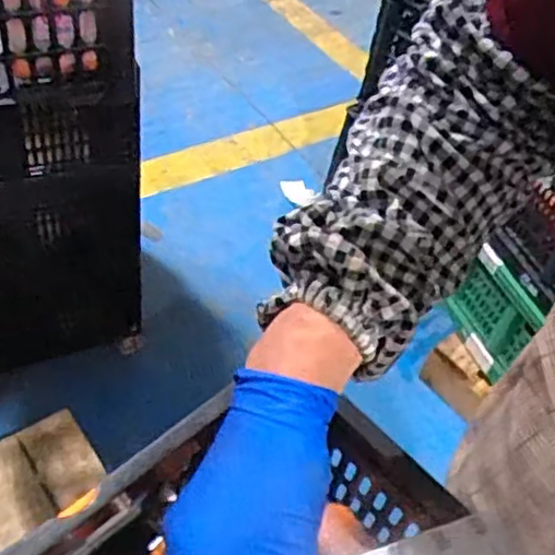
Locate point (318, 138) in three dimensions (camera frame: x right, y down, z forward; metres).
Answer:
(0.105, -0.366, 1.862)

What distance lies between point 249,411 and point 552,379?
0.316m

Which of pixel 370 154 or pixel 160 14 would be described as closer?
pixel 370 154

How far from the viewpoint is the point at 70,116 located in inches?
37.61

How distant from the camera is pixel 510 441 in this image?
0.594 meters

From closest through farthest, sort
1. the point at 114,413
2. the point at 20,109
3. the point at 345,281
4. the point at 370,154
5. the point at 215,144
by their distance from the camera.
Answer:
the point at 345,281, the point at 370,154, the point at 20,109, the point at 114,413, the point at 215,144

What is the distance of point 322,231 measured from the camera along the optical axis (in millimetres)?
353

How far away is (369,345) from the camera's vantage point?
37.3 cm

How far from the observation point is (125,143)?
3.477ft

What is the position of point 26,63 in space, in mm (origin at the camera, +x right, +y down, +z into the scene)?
(-310, -263, 851)

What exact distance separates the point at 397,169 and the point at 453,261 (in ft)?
0.200

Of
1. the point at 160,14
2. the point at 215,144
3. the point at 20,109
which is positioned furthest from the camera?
the point at 160,14

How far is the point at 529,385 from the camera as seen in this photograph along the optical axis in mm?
585

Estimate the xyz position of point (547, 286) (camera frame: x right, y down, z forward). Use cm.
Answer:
(44.8, 1.5, 121.1)

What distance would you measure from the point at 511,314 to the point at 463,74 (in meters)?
0.952

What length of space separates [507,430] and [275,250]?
12.74 inches

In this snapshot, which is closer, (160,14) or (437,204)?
(437,204)

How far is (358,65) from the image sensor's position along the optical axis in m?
2.077

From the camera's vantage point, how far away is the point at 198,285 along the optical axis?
4.906 feet

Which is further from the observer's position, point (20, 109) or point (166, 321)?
point (166, 321)

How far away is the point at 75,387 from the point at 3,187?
0.456m

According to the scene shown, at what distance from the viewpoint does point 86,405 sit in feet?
4.364

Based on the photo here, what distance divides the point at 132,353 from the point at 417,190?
109.2cm
